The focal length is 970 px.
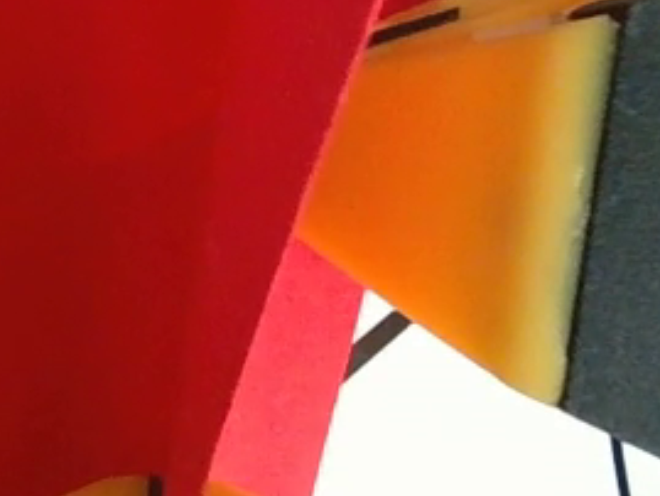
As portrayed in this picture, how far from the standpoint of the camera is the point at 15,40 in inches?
3.42

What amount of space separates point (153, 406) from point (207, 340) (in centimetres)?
2.1

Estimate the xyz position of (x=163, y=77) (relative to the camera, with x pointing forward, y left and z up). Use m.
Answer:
(0.096, 0.017, 0.017)

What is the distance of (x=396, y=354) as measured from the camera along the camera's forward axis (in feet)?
0.455

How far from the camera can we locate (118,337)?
9.6 cm

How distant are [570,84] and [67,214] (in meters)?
0.047

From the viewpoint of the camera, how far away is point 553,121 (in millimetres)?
85

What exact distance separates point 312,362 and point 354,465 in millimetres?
20

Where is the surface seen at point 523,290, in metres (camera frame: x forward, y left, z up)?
(0.090, -0.017, -0.004)

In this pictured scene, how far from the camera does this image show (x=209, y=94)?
0.097 meters

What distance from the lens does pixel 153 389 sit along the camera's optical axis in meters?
0.098

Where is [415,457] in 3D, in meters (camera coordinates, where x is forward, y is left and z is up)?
(0.145, -0.012, -0.030)

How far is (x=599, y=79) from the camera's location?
0.084 meters

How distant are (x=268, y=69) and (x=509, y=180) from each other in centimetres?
2.3

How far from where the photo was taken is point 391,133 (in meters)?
0.096

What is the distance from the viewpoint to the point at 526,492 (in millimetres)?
170

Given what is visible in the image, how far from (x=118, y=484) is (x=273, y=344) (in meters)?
0.032
